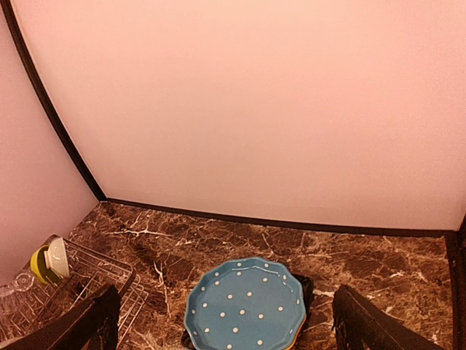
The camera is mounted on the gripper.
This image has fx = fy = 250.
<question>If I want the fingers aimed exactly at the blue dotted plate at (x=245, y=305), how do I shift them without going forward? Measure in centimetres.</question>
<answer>3.0 right / 26.5 down</answer>
